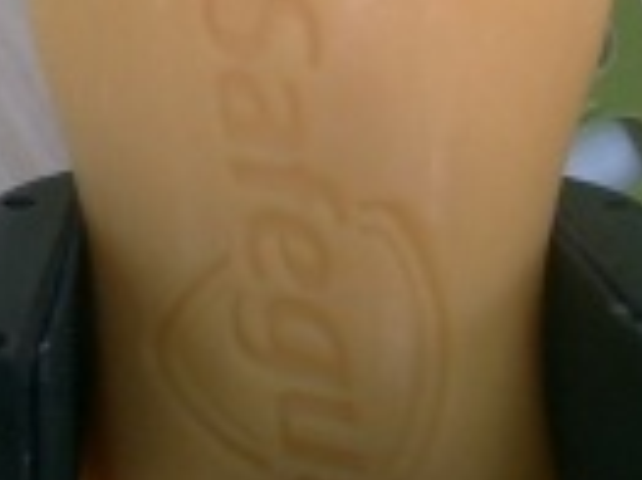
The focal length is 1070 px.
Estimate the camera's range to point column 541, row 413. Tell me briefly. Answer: Its depth is about 8 cm.
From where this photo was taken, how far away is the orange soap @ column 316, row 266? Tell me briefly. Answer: Approximately 7 cm.
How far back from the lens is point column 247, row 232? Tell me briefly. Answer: About 7 cm.
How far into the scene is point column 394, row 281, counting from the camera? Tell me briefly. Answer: I'd estimate 7 cm.
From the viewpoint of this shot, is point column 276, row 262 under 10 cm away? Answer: Yes
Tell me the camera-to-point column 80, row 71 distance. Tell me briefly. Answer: Approximately 7 cm.
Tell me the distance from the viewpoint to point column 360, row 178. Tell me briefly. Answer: Depth: 7 cm.
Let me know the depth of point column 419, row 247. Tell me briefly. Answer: Approximately 7 cm.
